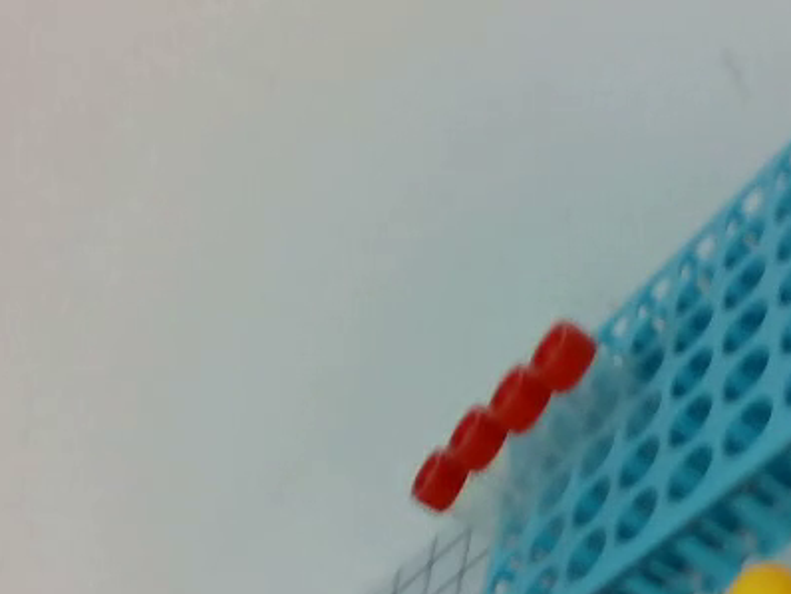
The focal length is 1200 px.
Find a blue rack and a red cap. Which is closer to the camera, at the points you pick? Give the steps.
Blue rack: pixel (778, 346), depth ~ 46.6 cm
Red cap: pixel (565, 352), depth ~ 53.1 cm
Compare the depths: 46.6 < 53.1
Answer: blue rack
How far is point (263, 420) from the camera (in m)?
0.782
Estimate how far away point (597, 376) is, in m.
0.542
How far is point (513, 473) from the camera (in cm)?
57.5
